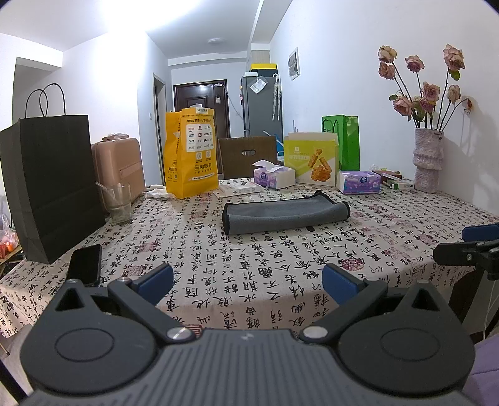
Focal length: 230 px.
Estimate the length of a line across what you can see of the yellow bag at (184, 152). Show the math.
Real size ≈ 19.5 cm
Endpoints: (163, 154), (216, 151)
Apparent size = √((216 - 163)² + (154 - 151)²) = 53 px
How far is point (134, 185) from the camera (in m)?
0.787
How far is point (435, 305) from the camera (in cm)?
5.9
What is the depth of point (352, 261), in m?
0.359
